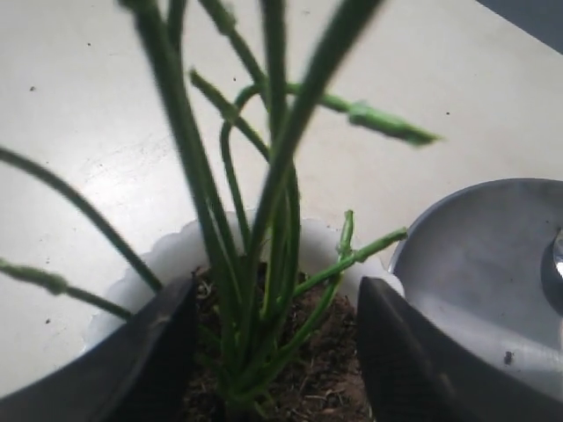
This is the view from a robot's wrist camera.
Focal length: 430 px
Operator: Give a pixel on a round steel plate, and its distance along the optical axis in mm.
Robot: (484, 255), 283 millimeters
